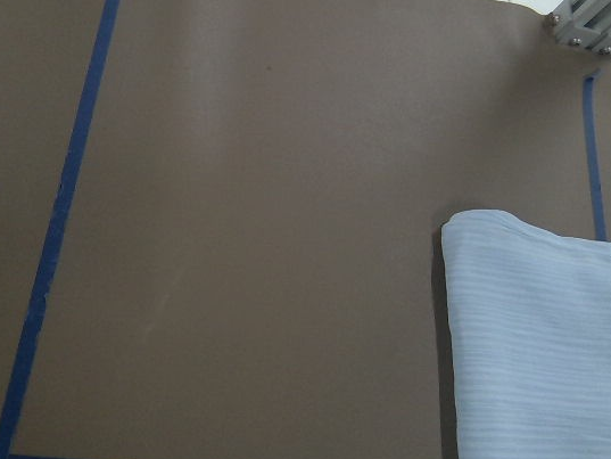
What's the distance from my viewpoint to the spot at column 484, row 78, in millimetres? I'd say 448 millimetres.
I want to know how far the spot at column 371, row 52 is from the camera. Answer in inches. Close to 16.8 inches.
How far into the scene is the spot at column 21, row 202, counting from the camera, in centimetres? I'd estimate 31.9 centimetres.
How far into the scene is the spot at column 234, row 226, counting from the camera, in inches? I'd say 13.8 inches.
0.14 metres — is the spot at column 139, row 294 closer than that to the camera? no
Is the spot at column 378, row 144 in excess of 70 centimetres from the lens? no
